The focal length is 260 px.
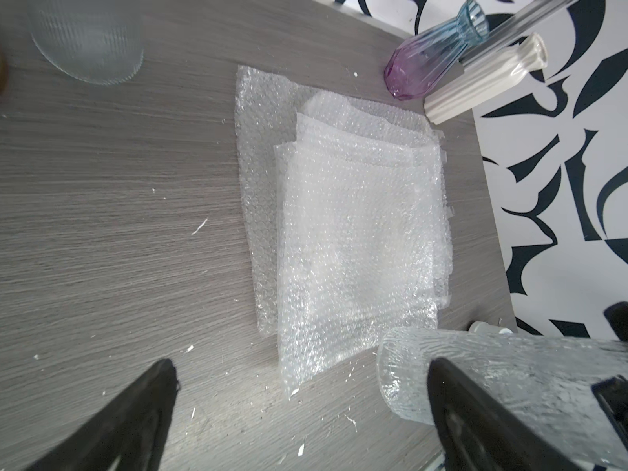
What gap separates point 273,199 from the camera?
330 mm

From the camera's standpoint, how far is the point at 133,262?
241 mm

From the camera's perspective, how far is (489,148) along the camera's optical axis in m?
0.71

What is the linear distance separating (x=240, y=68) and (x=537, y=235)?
737mm

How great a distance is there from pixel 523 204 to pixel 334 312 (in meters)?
0.60

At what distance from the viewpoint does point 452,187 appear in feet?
1.90

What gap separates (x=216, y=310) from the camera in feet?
0.92

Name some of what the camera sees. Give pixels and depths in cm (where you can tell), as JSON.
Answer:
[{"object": "bubble wrap", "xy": [354, 228], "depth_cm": 39.3}, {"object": "vase", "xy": [504, 366]}]

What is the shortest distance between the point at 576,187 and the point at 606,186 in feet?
0.14

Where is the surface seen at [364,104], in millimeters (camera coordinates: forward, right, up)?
(451, 86, 211)

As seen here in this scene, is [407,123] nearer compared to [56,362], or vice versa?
[56,362]

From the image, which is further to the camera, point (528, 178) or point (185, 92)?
point (528, 178)

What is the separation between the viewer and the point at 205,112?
296 mm

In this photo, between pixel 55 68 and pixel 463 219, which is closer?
pixel 55 68

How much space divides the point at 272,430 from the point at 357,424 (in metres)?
0.13

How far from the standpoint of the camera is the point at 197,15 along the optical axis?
304mm

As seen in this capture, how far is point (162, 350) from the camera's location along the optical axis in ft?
0.81

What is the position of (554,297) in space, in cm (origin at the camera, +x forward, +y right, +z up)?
(65.4, 55.5, -13.3)
